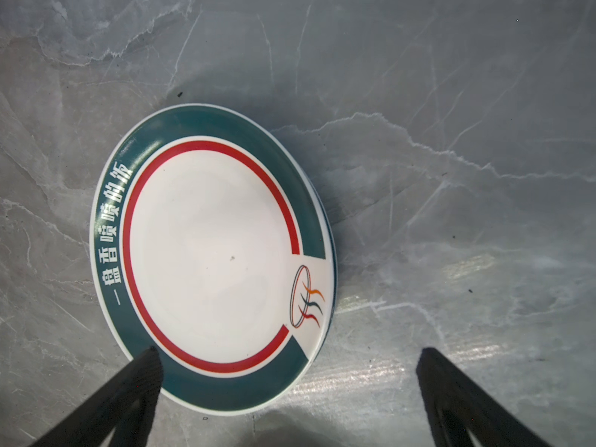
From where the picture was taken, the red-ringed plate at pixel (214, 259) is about 17.3 cm away.
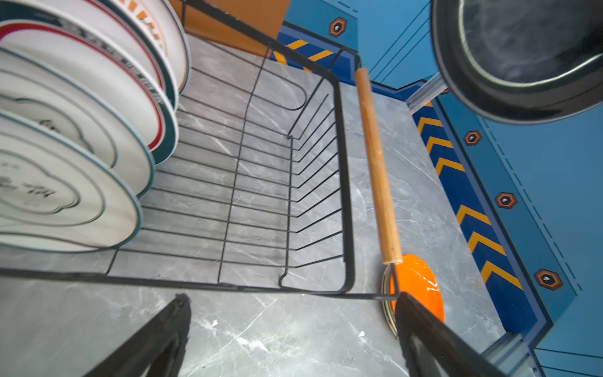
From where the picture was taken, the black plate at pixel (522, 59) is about 13.8 cm away.
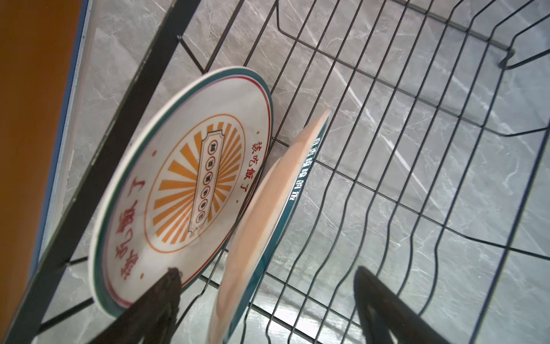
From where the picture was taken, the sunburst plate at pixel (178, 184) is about 12.7 cm away.
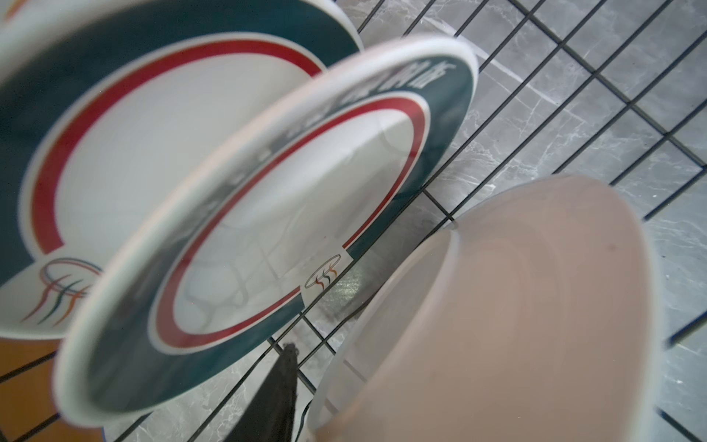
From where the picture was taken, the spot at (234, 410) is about 24.7 cm away.
